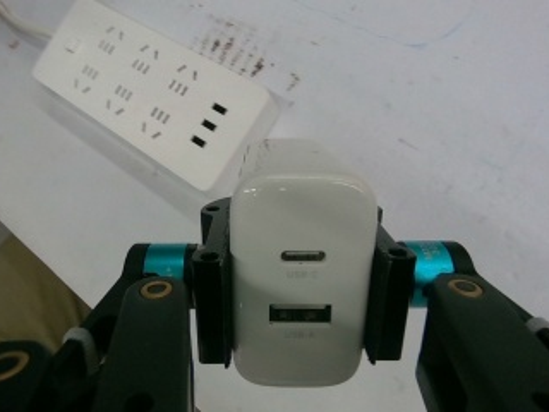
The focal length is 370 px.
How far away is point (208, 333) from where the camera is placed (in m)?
0.082

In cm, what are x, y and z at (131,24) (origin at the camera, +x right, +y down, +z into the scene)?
(-11.8, -14.9, 29.8)

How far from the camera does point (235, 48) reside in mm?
304

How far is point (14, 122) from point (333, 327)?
1.287 feet

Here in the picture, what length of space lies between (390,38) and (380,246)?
0.238m

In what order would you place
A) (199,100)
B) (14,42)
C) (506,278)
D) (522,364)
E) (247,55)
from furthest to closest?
(14,42) → (247,55) → (199,100) → (506,278) → (522,364)

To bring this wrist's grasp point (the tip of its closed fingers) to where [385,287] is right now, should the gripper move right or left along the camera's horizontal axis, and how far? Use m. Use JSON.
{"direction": "right", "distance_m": 0.023}

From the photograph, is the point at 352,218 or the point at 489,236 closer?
the point at 352,218

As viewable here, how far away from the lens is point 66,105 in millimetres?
336

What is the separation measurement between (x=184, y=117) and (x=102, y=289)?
6.07 inches

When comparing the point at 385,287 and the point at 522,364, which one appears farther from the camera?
the point at 385,287

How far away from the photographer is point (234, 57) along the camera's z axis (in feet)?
0.994

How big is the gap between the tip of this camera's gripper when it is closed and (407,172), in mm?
170

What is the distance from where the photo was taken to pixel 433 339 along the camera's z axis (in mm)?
74

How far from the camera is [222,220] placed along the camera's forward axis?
0.095 metres

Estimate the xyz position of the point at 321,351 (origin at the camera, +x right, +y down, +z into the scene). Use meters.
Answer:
(0.011, 0.034, 0.088)

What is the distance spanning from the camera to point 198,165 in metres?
0.261

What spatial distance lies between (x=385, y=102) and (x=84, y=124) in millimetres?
257

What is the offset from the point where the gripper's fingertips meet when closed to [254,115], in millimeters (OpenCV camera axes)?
(-15, -71, 144)

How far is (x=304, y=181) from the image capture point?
0.076m

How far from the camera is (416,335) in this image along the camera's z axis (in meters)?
0.238

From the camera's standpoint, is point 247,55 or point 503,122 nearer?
point 503,122

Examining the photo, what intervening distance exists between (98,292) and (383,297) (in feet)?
0.900

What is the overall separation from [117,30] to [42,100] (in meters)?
0.114

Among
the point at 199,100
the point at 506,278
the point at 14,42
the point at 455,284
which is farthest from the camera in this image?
the point at 14,42

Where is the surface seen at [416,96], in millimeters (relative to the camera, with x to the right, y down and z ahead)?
(97, -75, 263)

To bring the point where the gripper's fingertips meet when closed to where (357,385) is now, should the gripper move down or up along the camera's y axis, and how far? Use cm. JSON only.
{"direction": "down", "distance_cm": 10.6}
